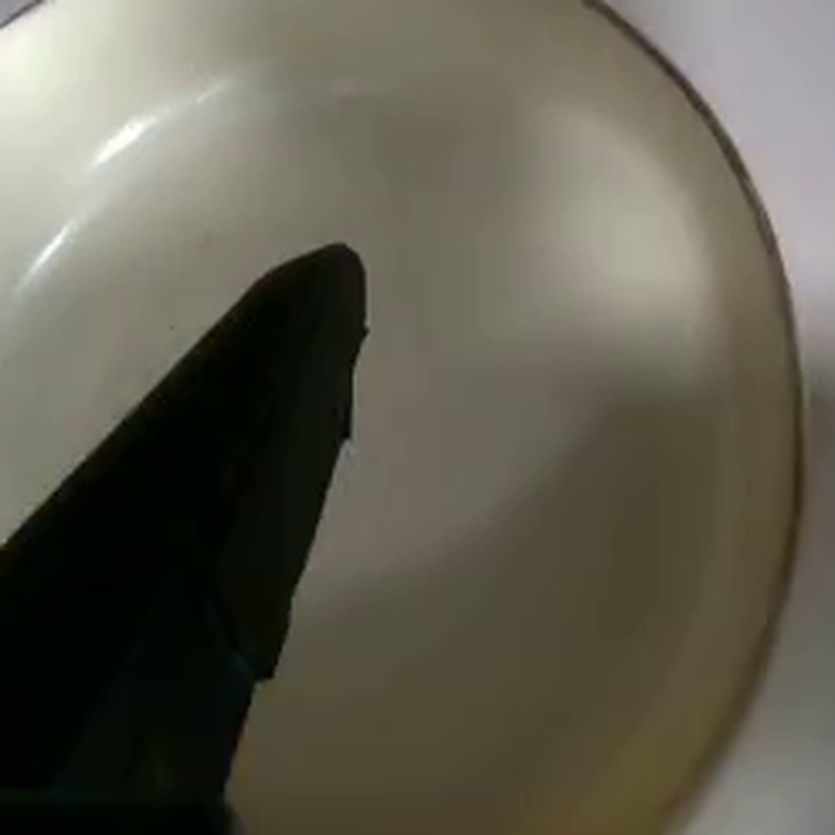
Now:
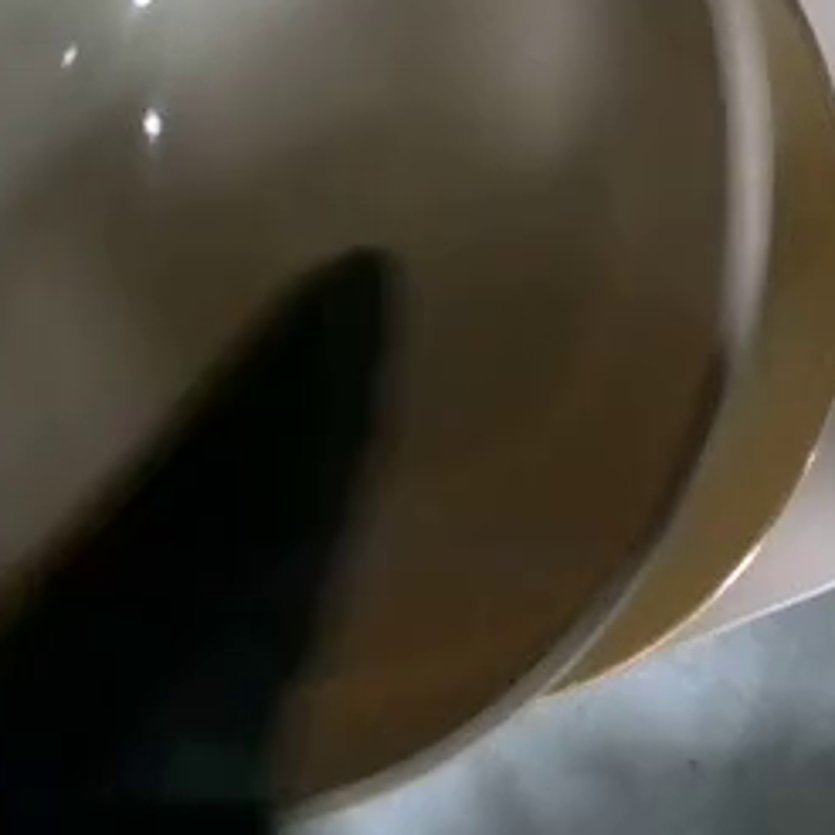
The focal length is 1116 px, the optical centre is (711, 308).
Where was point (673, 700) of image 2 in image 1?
out of view
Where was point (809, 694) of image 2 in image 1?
out of view
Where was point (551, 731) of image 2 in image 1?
out of view
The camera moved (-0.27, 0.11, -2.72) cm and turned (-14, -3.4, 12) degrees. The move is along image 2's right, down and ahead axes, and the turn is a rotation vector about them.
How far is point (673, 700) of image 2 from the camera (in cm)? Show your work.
Same point in image 1: out of view, so can't triangulate
Depth ≈ 62.3 cm
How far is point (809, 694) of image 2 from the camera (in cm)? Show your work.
Same point in image 1: out of view, so can't triangulate
Depth ≈ 60.6 cm
